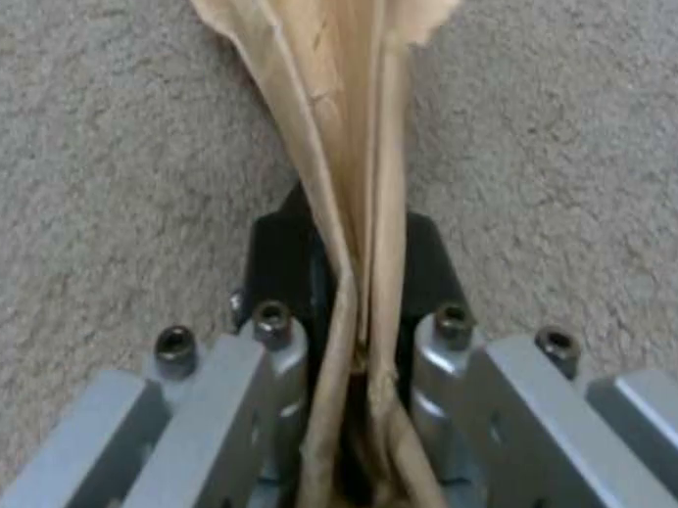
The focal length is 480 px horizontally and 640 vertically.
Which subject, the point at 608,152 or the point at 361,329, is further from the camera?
the point at 608,152

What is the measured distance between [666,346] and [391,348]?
0.090 metres

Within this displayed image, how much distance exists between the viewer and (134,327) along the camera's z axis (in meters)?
0.117

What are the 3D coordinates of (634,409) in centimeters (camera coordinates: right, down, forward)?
(4.4, 1.7, 7.6)

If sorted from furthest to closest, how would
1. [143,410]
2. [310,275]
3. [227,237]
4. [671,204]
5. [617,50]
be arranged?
[617,50], [671,204], [227,237], [310,275], [143,410]

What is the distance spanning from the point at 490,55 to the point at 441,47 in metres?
0.018

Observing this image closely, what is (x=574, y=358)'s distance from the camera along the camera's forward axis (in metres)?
0.086

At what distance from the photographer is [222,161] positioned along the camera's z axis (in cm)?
13.7

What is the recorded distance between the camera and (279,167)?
140mm

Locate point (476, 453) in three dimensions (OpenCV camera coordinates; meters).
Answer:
(0.024, 0.026, 0.087)

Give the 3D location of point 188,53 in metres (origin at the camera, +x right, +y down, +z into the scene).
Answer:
(-0.048, -0.048, 0.147)

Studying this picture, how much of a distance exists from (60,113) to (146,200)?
0.035 metres

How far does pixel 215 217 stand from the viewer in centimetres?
13.1

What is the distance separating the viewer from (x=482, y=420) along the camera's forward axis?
84mm

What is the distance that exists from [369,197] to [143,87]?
79 millimetres

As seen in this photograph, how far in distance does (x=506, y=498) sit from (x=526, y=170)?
9.6cm

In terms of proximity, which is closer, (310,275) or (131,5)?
(310,275)

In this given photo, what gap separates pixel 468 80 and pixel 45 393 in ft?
0.472

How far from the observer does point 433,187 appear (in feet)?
0.488

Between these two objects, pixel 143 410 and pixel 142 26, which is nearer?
pixel 143 410

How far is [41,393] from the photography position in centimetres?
10.8

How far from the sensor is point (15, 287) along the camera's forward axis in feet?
0.376

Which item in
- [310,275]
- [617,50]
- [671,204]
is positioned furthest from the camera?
[617,50]
